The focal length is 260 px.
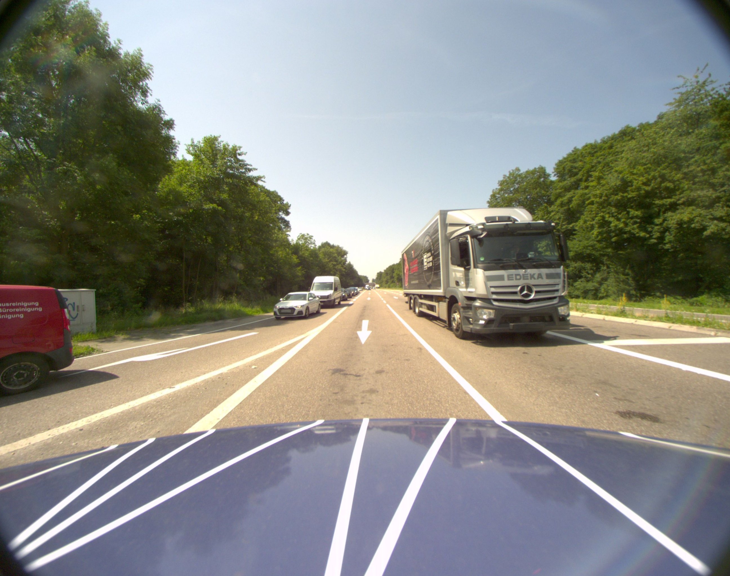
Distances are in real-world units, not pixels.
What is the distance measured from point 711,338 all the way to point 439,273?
6.90 metres

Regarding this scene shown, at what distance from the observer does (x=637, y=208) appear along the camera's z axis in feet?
69.6

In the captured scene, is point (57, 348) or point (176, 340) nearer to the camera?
point (57, 348)

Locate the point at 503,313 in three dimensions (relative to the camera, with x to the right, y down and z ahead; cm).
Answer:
(335, 55, 627)

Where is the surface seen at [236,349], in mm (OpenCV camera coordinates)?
(-3801, 1706, 7493)

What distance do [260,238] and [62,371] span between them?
2271cm

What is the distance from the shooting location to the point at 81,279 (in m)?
11.6

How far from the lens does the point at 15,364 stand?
4163mm

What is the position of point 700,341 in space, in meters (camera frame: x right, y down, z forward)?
(8.47, 1.28, 6.50)

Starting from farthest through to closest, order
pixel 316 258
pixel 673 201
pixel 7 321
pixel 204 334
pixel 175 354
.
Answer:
pixel 316 258 > pixel 673 201 > pixel 204 334 > pixel 175 354 > pixel 7 321

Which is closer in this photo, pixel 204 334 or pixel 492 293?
pixel 492 293

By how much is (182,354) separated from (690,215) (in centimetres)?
2967

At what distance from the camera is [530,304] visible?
630 centimetres

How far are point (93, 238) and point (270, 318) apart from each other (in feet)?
31.2

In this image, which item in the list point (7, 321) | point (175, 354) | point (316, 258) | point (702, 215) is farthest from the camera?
point (316, 258)

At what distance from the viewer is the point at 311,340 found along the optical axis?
8363 millimetres

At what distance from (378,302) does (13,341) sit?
23.0 meters

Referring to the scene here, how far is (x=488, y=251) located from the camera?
26.6ft

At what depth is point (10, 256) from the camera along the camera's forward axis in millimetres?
8819

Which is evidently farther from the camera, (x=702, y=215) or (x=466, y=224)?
(x=702, y=215)

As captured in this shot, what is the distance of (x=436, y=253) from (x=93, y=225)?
602 inches

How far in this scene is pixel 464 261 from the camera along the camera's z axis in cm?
660

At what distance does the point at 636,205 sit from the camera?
68.9ft
